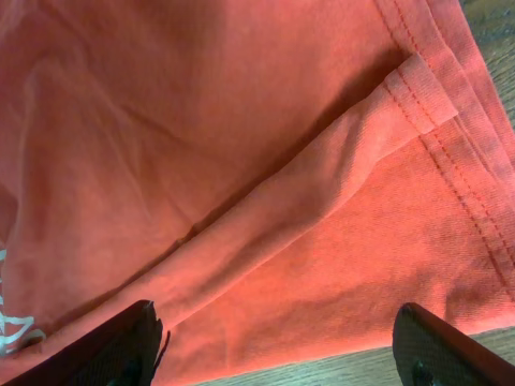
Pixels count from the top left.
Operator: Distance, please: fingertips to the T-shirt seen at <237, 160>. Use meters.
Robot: 0.097 m
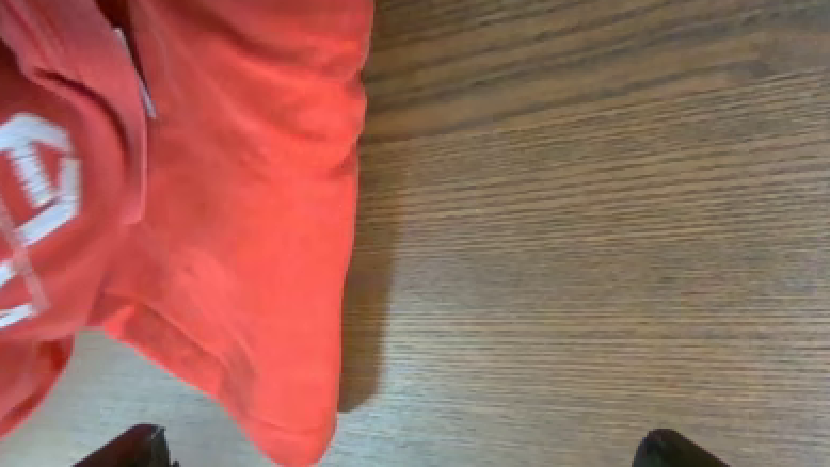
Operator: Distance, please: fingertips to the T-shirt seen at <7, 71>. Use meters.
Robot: 0.168 m
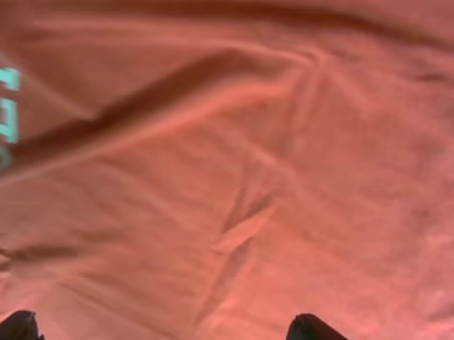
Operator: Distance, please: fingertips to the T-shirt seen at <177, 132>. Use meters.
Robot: 0.188 m
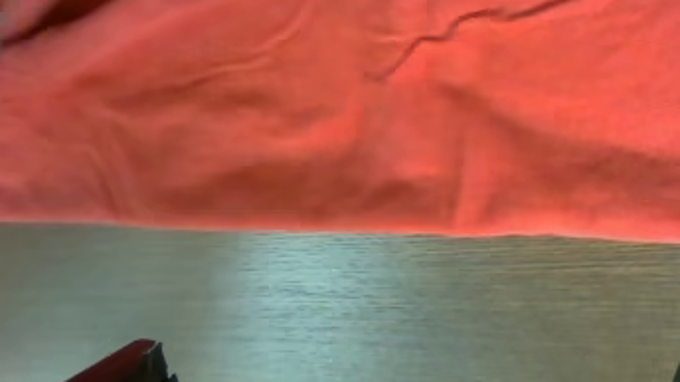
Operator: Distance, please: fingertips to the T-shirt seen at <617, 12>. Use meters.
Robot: 0.130 m
